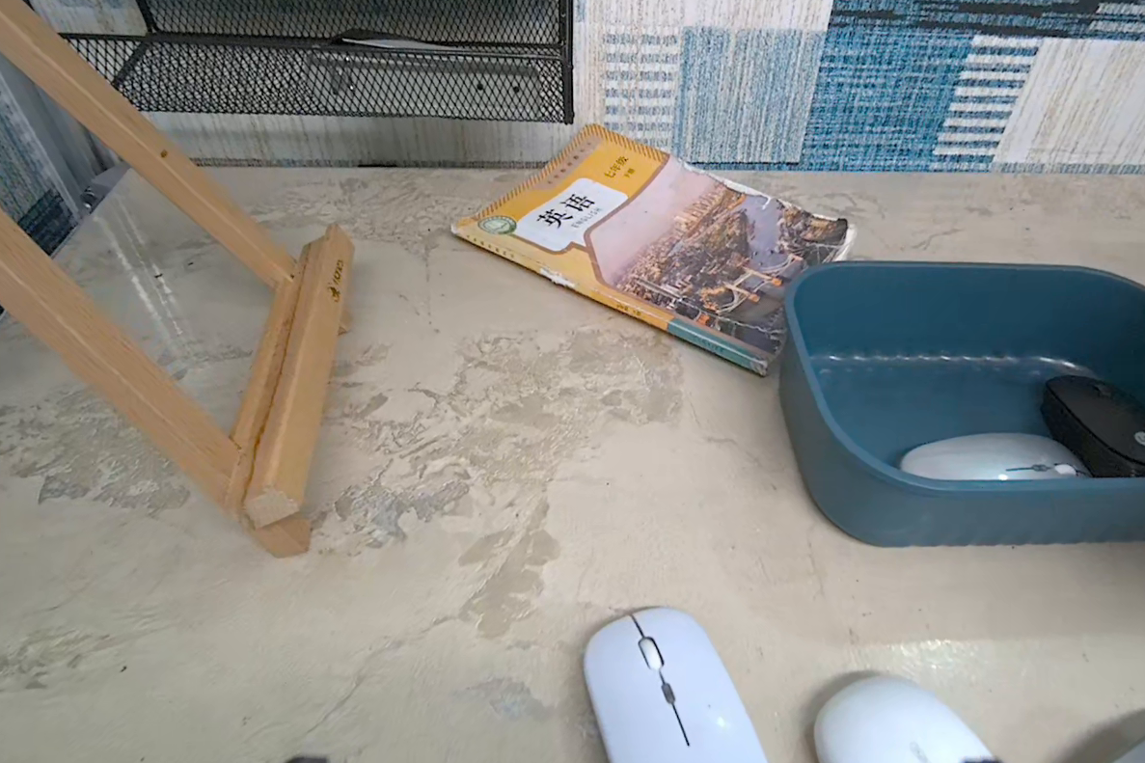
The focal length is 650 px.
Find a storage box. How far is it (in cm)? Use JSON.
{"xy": [1027, 515], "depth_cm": 31.2}
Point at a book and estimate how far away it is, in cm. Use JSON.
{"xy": [655, 246], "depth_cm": 47.6}
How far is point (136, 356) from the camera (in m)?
0.253
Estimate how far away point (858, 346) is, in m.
0.409
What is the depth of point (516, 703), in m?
0.268
